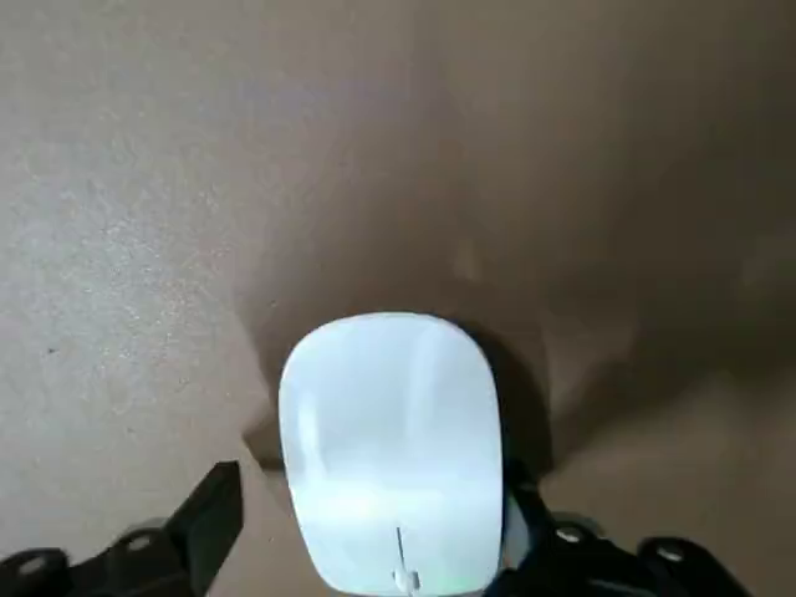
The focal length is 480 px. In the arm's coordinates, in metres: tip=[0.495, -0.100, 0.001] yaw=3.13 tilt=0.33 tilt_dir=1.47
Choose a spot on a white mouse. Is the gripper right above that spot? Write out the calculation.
White mouse: pixel (391, 422)
Spot straight below the gripper: (373, 469)
Gap right in the picture ≈ 0.007 m
Gap up in the picture ≈ 0.036 m
Picture right, in the arm's axes = (cos(yaw), sin(yaw)) = (cos(3.13), sin(3.13)) = (-1.000, 0.012)
Picture up, in the arm's axes = (-sin(yaw), cos(yaw)) = (-0.012, -1.000)
Move = gap right × picture right + gap up × picture up = 0.007 × (-1.000, 0.012) + 0.036 × (-0.012, -1.000) = (-0.007, -0.036) m
Goal = tip + move = (0.495, -0.100) + (-0.007, -0.036) = (0.488, -0.136) m
Distance to move = √((-0.007)² + (-0.036)²) = 0.037 m
Lined up (within 0.02 m)? 0.037 ≥ 0.02, so no
